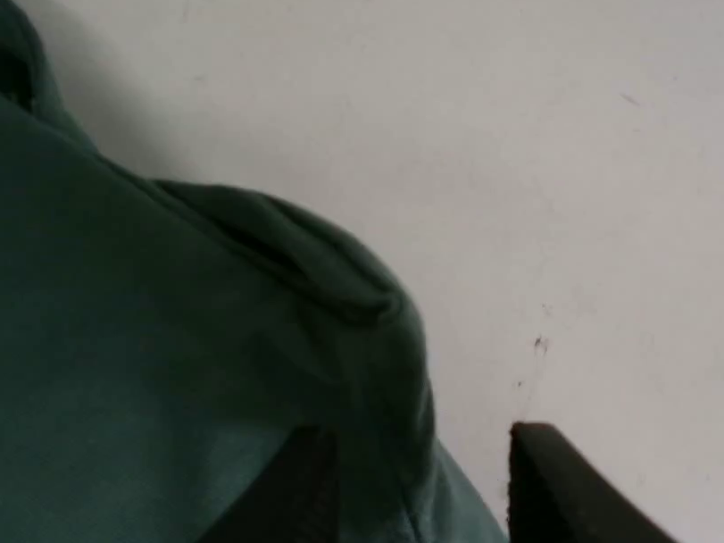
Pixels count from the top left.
<question>which of the surface at (174, 54) and the surface at (262, 488) does the camera see from farther away</question>
<answer>The surface at (174, 54)</answer>
<question>which of the surface at (82, 460) and the surface at (588, 445) does the camera see from farther away</question>
<answer>The surface at (588, 445)</answer>
<question>What distance is the surface at (260, 115) from the camera at? Roughly is fine.</question>
<answer>193 mm</answer>
<question>Range to the surface at (508, 340)? Roughly is fine.</question>
<answer>202 mm</answer>
